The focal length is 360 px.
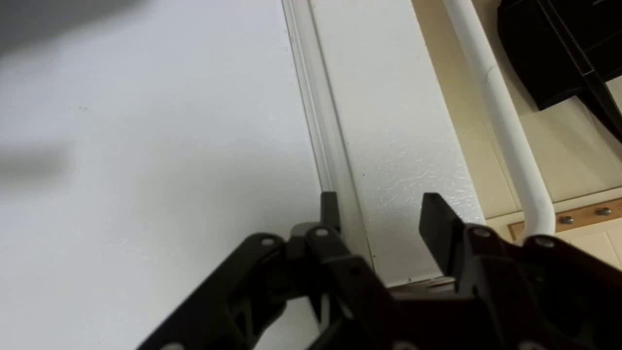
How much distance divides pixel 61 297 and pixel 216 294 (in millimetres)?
230

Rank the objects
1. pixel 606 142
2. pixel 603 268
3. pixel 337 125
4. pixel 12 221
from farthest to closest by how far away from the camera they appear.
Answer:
pixel 606 142 > pixel 12 221 > pixel 337 125 > pixel 603 268

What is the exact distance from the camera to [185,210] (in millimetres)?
250

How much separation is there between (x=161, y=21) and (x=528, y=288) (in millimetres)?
307

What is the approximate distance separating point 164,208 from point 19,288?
0.412 feet

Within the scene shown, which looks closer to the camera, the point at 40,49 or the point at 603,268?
the point at 603,268

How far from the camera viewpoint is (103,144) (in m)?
0.27

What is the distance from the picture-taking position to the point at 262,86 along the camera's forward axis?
0.846ft

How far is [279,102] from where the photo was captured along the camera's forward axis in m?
0.25

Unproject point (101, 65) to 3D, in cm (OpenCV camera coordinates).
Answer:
(-17.2, -9.0, 29.0)

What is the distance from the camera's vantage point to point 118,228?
25.7 centimetres

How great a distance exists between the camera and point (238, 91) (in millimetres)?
261

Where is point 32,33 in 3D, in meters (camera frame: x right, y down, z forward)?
(-0.245, -0.125, 0.312)

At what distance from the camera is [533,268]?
11.6 cm

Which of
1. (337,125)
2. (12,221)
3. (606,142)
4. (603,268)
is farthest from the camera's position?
(606,142)

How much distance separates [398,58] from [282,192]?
0.386 feet

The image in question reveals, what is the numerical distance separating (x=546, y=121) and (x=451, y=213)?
35.52 inches

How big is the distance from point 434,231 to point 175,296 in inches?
6.93

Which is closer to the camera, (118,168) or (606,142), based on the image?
(118,168)

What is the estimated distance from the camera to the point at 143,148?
0.875ft

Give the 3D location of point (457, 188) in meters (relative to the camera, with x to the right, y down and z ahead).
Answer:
(0.085, 0.007, 0.211)

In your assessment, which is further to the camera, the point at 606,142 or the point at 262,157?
the point at 606,142

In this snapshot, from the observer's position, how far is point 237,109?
25.8 centimetres
